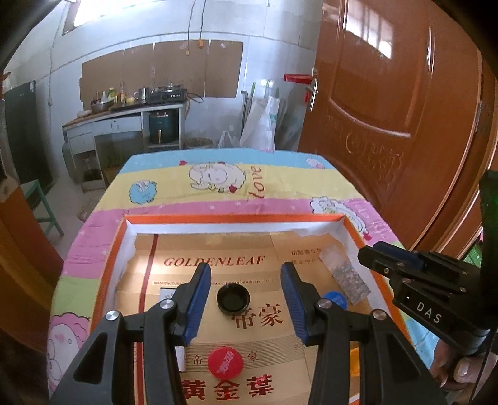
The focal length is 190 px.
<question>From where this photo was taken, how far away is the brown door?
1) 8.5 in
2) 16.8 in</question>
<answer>2)</answer>
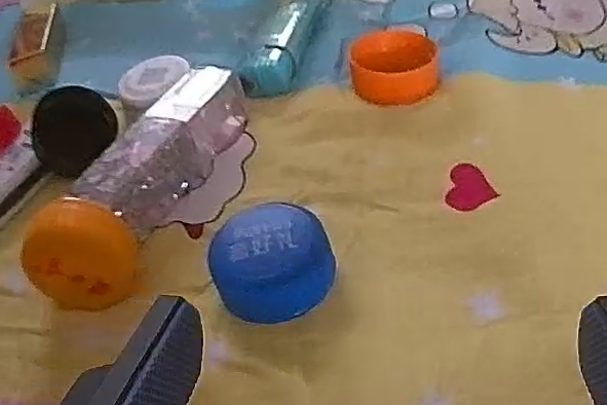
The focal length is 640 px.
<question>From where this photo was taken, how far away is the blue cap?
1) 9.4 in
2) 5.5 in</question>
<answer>2)</answer>
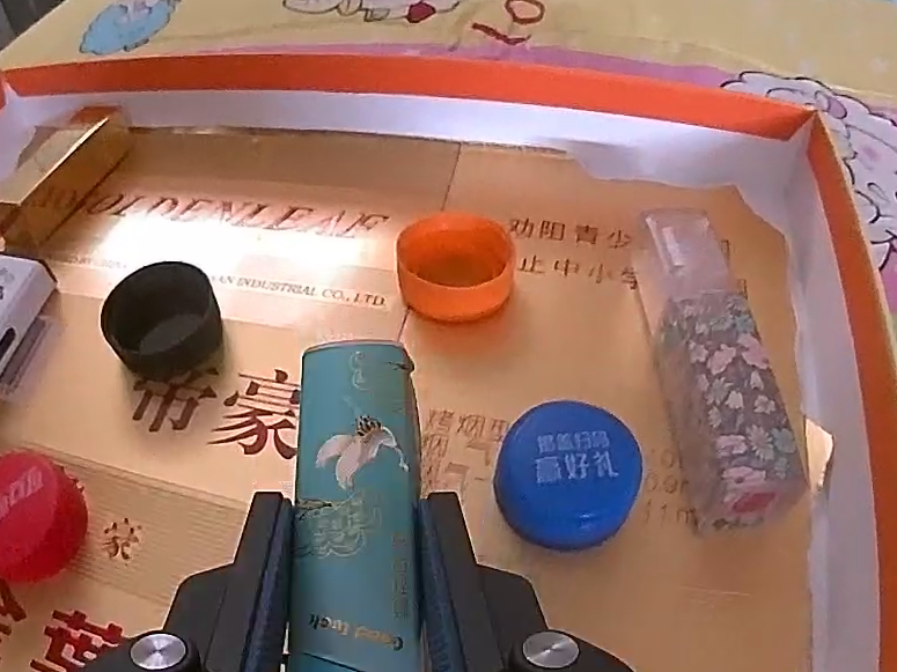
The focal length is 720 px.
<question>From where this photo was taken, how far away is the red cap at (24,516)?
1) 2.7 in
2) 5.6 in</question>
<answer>2)</answer>
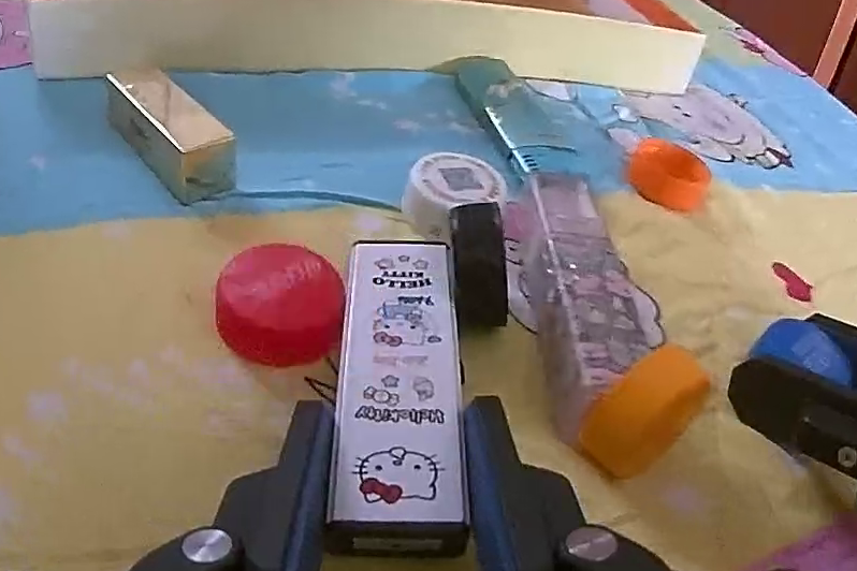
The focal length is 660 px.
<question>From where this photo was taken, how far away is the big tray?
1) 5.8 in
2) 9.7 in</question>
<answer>2)</answer>
